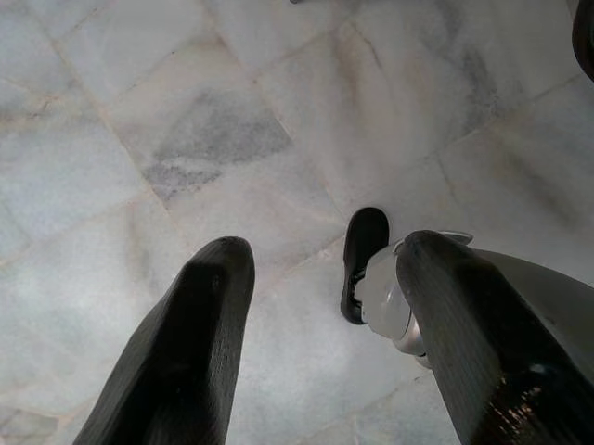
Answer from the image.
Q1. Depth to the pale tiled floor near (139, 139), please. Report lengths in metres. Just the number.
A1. 0.659

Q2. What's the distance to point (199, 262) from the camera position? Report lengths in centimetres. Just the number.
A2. 7.9

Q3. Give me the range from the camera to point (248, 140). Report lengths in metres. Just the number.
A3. 0.654

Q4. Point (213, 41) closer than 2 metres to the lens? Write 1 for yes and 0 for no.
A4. 1

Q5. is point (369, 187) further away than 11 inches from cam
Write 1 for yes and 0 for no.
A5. 1

